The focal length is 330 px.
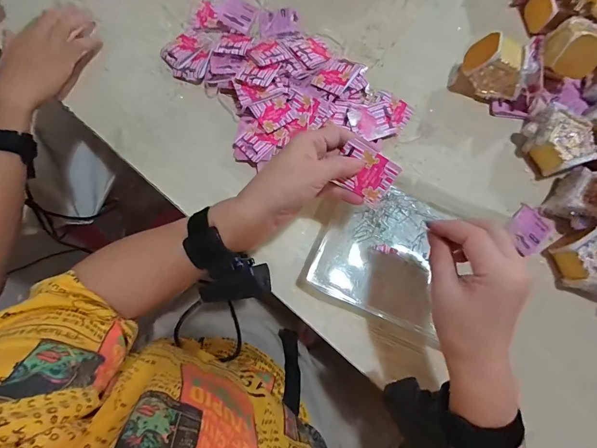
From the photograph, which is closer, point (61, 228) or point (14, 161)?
point (14, 161)

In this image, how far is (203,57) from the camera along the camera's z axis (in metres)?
0.46

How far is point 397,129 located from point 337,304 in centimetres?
24.6

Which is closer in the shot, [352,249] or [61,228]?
[352,249]

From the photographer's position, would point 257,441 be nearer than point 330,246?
Yes

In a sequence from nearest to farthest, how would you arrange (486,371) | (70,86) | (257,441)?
(486,371) → (257,441) → (70,86)

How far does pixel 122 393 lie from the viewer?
0.866 feet

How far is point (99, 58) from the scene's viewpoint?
0.47 metres

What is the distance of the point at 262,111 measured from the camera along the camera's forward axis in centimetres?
43.4

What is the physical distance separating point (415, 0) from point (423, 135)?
22.0 centimetres

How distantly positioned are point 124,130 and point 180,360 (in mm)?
314

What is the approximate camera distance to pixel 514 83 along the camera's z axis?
42.9 centimetres

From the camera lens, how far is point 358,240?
426 mm

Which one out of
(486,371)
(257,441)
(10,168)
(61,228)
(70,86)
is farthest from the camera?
(61,228)

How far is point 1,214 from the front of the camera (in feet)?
1.31

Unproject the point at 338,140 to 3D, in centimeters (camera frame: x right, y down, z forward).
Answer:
(4.0, -8.3, 33.0)

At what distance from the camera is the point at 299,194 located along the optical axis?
0.30 m

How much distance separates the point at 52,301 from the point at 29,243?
47.2cm

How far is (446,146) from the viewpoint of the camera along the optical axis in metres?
0.46

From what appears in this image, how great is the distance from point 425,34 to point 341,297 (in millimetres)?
402

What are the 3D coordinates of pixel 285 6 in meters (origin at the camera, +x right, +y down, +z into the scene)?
(-0.018, -0.319, 0.488)

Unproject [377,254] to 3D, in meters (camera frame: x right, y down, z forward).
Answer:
(0.100, 0.038, 0.422)

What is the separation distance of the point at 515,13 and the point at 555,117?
0.643ft
